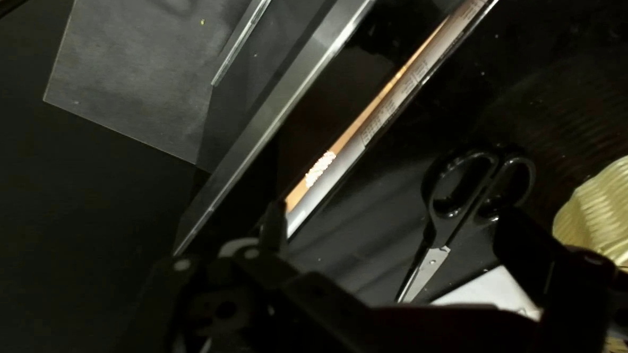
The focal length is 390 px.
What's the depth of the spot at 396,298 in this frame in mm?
Approx. 287 millimetres.
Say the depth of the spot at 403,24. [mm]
Approx. 160 millimetres.
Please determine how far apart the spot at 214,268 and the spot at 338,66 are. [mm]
Approx. 100 millimetres.
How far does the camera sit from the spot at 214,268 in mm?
Approx. 116 millimetres.
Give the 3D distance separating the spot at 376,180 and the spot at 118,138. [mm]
Approx. 437 millimetres.
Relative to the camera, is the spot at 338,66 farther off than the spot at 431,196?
No.
